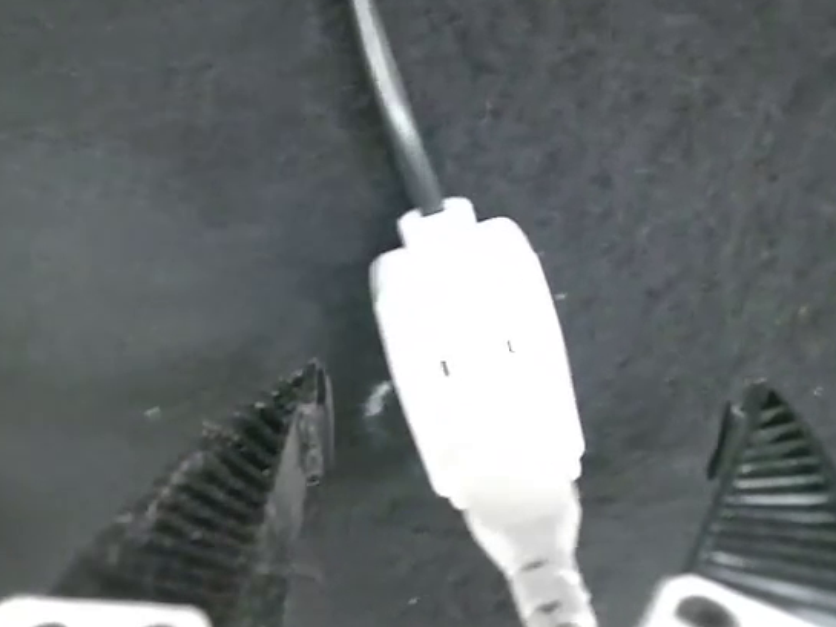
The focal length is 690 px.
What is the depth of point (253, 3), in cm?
11.0
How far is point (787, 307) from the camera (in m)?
0.151
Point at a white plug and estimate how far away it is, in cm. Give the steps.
Pixel: (480, 377)
Edges: (420, 456), (577, 413)
Span in pixels = √((577 - 420)² + (456 - 413)²) = 163 px
True span ≈ 2.9 cm
Distance = focal length · true span / span in pixels = 690 · 2.9 / 163 = 12.3 cm
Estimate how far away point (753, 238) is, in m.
0.142
